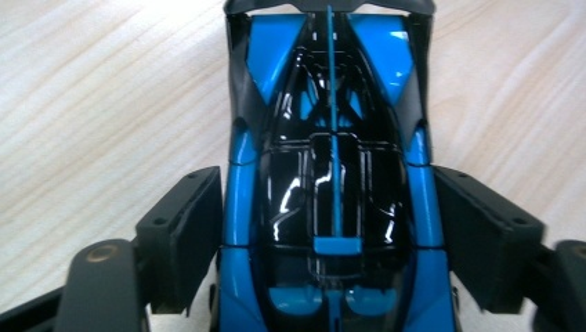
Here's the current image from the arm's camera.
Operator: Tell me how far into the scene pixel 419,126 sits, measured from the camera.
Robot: 0.084 m
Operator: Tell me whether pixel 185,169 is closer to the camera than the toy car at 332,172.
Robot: no
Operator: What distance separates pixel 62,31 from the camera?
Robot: 0.136 m
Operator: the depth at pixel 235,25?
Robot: 0.092 m
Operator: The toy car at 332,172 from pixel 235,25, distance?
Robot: 0.054 m
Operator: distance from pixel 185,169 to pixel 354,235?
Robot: 0.072 m
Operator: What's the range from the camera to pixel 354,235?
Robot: 0.076 m
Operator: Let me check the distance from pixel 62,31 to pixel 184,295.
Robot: 0.140 m
